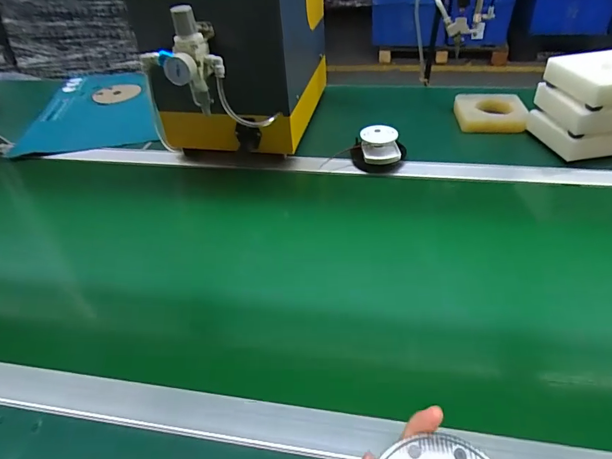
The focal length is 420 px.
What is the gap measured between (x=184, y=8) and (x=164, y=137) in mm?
257

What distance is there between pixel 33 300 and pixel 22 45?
1981 millimetres

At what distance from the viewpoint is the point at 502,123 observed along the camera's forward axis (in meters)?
0.750

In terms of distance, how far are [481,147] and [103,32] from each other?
6.805 feet

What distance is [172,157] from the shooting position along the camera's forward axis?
0.780 m

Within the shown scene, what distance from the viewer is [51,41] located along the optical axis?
225.0cm

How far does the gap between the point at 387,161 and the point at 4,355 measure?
38.72 inches

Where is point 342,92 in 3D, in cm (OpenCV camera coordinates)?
(9.1, -33.9, 99.8)

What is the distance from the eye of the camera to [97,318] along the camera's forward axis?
1193 millimetres

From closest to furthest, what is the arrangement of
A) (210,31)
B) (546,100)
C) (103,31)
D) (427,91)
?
(210,31), (546,100), (427,91), (103,31)

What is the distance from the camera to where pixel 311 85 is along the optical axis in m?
0.820

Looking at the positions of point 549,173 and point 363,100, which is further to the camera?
point 363,100

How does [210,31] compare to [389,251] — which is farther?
[389,251]

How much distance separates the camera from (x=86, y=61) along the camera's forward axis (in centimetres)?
222.8

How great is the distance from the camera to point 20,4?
2.155 metres

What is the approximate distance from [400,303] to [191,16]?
0.777 m

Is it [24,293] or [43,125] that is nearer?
[43,125]

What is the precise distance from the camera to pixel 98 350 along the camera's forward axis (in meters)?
1.159

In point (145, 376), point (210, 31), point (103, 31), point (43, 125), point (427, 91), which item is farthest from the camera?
point (103, 31)

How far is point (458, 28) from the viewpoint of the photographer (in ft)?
2.480

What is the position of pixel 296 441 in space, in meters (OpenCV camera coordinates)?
(-0.008, 0.202, 0.416)

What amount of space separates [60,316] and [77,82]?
0.623 meters

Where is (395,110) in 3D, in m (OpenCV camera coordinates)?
(0.228, -0.299, 1.020)
